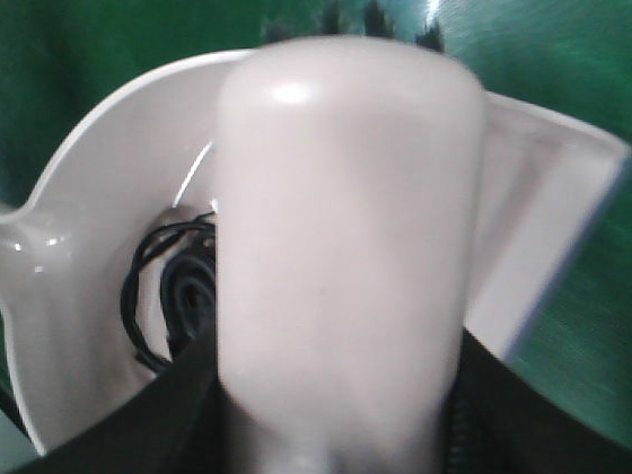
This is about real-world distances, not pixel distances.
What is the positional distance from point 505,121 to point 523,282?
61 millimetres

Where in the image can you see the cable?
[168,290]

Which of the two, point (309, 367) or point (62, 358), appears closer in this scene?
point (309, 367)

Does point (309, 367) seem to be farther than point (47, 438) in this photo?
No

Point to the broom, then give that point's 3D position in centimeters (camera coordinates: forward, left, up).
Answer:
[343, 239], at (8.1, -0.4, 0.0)

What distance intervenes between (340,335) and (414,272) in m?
0.015

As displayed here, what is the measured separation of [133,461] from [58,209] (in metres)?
0.171

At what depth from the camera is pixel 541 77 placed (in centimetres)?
18.8

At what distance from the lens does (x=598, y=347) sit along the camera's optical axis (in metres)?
0.206

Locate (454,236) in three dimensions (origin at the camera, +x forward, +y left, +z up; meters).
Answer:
(0.086, -0.021, 0.000)

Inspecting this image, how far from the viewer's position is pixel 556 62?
185 mm

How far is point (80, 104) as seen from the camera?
0.901 feet

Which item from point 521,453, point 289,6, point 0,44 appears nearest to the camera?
point 521,453

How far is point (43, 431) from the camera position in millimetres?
229

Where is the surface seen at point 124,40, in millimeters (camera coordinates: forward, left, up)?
(257, 88, 91)

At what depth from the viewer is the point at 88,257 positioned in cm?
23.3

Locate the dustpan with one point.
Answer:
[71,295]

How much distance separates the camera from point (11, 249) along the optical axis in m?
0.218

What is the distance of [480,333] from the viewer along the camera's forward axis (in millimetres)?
221

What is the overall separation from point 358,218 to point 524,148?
13.5cm
